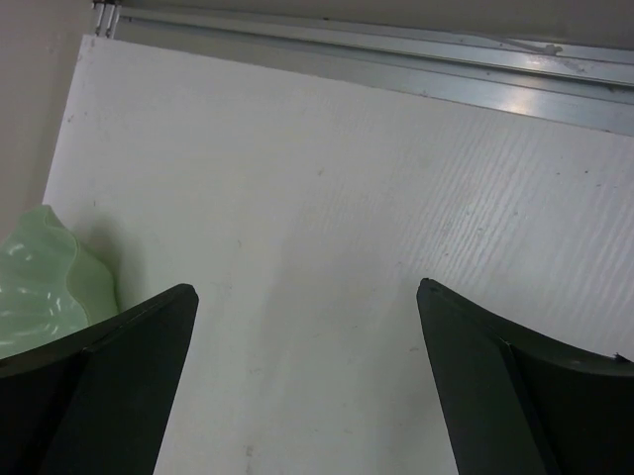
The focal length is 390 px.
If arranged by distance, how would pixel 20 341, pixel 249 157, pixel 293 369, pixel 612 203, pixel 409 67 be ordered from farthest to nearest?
pixel 20 341 → pixel 249 157 → pixel 293 369 → pixel 409 67 → pixel 612 203

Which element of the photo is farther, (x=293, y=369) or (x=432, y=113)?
(x=293, y=369)

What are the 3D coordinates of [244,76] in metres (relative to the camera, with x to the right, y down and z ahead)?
(-0.064, -0.141, 0.332)

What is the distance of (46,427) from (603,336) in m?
0.22

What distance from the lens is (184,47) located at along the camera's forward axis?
387 millimetres

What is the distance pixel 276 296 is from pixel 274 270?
0.77 inches

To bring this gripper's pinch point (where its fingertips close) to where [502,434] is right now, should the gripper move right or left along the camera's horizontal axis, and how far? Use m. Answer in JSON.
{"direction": "right", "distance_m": 0.043}

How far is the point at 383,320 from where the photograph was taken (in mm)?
246

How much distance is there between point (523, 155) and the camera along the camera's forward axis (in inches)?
8.26

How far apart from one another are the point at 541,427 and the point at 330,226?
0.703 ft

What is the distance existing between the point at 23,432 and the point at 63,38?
580 millimetres

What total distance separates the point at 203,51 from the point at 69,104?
0.844 ft

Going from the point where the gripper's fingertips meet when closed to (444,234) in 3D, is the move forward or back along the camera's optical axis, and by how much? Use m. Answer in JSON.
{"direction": "forward", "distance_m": 0.081}

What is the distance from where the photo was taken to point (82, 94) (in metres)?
0.49

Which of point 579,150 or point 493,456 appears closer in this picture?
point 493,456

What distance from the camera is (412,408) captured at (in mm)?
231

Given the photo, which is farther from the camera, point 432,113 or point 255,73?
point 255,73

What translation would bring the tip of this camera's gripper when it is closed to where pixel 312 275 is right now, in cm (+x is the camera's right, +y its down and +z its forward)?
(0.1, 0.5, 13.0)

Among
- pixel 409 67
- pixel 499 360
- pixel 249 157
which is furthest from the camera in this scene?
pixel 249 157

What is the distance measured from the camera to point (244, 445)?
11.85 inches

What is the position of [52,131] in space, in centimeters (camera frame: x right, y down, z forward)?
(-35.7, -14.8, 51.7)

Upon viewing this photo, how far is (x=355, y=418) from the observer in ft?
0.82

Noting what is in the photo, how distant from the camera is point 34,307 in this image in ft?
1.49

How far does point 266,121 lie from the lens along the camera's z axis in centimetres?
31.4

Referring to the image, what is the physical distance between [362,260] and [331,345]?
62mm

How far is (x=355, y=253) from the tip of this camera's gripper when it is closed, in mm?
117

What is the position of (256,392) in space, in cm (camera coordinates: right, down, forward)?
(-4.8, 11.6, 29.8)
